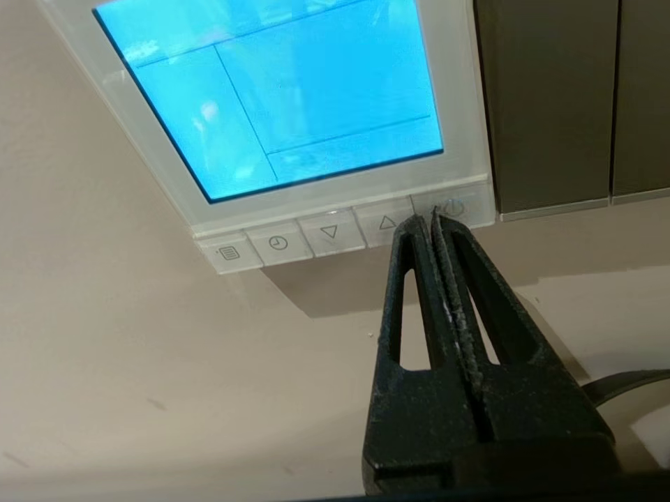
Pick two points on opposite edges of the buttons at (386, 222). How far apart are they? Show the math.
Physical size ~ 8.2 cm
Endpoints: (207, 258), (493, 201)
Size in the image = sqrt((493 - 207)**2 + (258 - 201)**2) = 292 px
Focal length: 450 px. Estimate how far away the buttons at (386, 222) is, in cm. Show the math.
Depth = focal length * physical size / size in the image = 450 * 8.2 / 292 = 12.6 cm
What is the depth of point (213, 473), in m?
0.272
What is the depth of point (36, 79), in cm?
11.6
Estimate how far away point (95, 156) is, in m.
0.130
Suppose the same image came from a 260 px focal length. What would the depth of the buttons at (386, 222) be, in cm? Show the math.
Depth = focal length * physical size / size in the image = 260 * 8.2 / 292 = 7.3 cm
